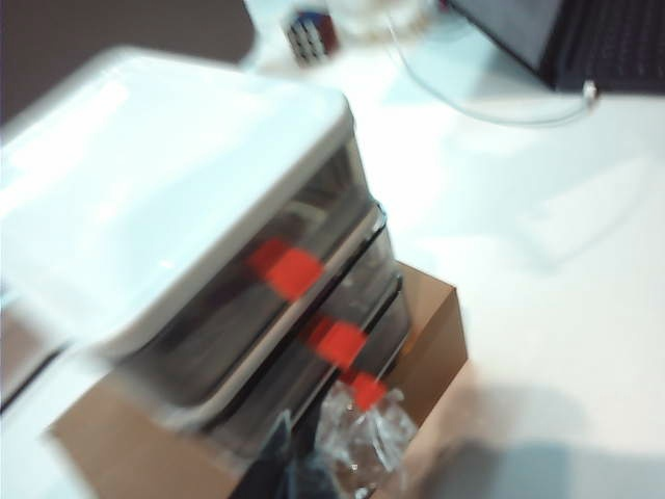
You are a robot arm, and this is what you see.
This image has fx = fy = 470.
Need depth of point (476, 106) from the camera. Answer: approximately 0.545 metres
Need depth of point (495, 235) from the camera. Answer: approximately 0.423 metres
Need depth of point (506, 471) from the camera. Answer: approximately 0.303 metres
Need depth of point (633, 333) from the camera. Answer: approximately 0.338 metres
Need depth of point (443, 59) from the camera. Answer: approximately 0.624 metres
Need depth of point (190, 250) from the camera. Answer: approximately 0.143 metres
